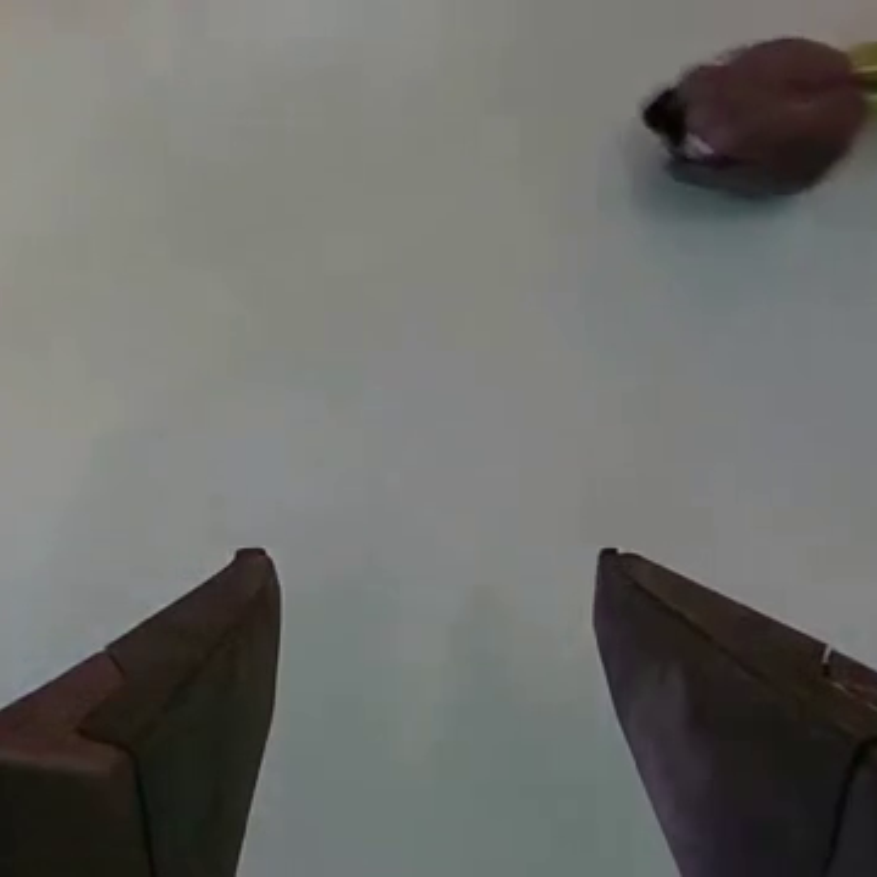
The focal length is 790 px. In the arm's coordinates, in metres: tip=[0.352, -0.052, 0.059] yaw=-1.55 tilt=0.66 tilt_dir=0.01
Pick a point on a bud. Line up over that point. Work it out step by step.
Bud: pixel (761, 110)
Spot straight below the gripper: (415, 626)
Gap right in the image ~ 0.077 m
Gap up in the image ~ 0.108 m
Image right, in the arm's axes = (cos(yaw), sin(yaw)) = (cos(-1.55), sin(-1.55)) = (0.021, -1.000)
Image up, in the arm's axes = (-sin(yaw), cos(yaw)) = (1.000, 0.021)
Move = gap right * image right + gap up * image up = 0.077 * (0.021, -1.000) + 0.108 * (1.000, 0.021) = (0.110, -0.075) m
Goal = tip + move = (0.352, -0.052) + (0.110, -0.075) = (0.462, -0.127) m
Length of the move = sqrt(0.110**2 + (-0.075)**2) = 0.133 m
Lined up already (within 0.02 m)? 0.133 >= 0.02, so no
